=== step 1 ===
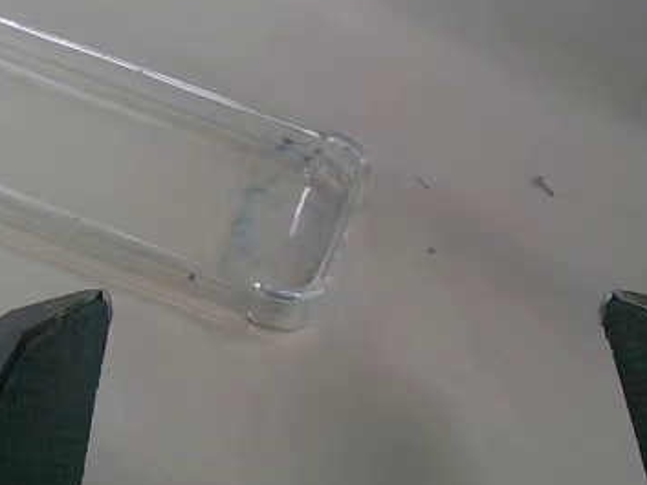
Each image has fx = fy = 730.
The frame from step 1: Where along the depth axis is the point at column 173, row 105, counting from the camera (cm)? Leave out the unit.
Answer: 17.6
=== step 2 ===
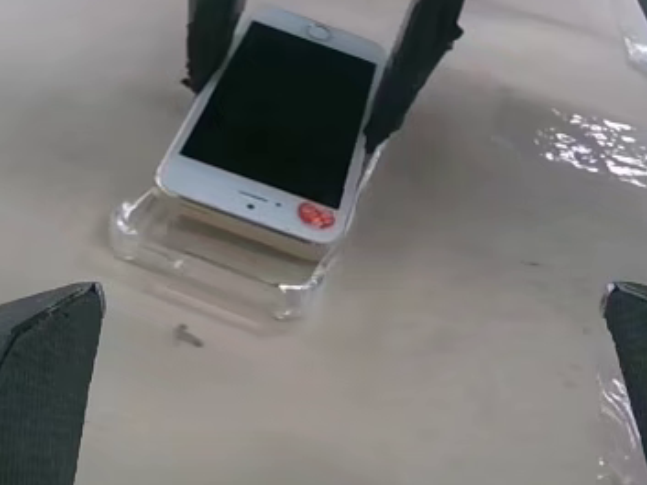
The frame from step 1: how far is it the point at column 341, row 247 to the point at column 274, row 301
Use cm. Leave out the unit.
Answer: 2.6
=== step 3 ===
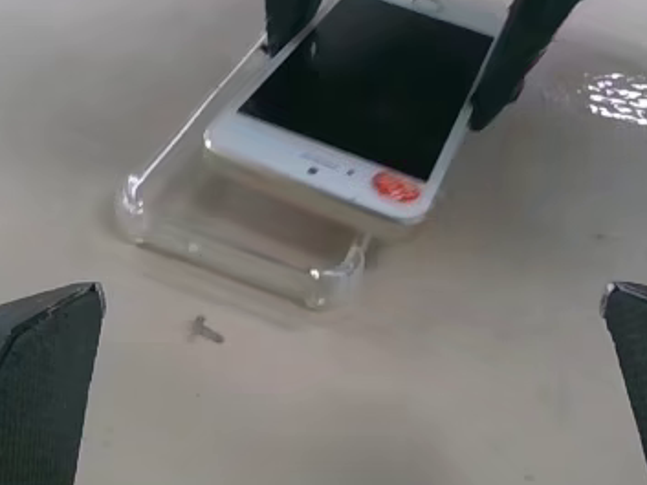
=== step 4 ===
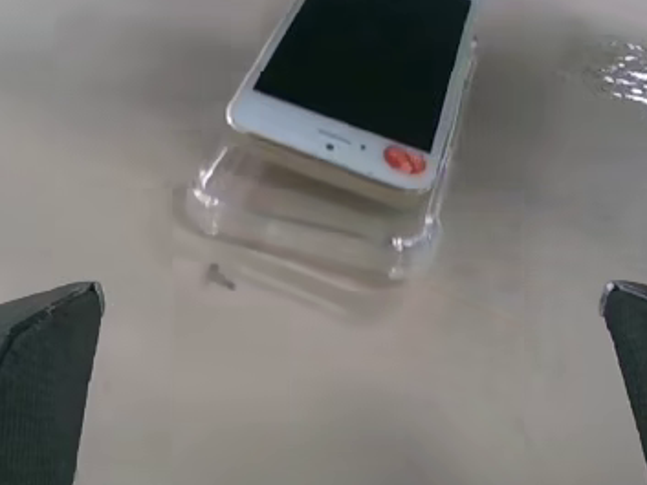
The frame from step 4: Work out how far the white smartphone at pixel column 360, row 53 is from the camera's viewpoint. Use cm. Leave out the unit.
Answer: 20.6
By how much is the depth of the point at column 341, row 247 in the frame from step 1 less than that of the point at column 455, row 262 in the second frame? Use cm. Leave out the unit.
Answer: 6.1
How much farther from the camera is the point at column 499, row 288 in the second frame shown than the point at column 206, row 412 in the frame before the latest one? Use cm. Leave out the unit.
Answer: 7.7
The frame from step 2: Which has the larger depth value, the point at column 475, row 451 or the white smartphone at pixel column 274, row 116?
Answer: white smartphone at pixel column 274, row 116
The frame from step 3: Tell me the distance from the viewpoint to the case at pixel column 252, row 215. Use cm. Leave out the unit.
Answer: 18.0
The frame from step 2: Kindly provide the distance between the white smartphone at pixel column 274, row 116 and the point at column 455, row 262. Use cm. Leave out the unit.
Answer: 7.1
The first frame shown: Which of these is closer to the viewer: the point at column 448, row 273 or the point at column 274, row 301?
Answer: point at column 274, row 301
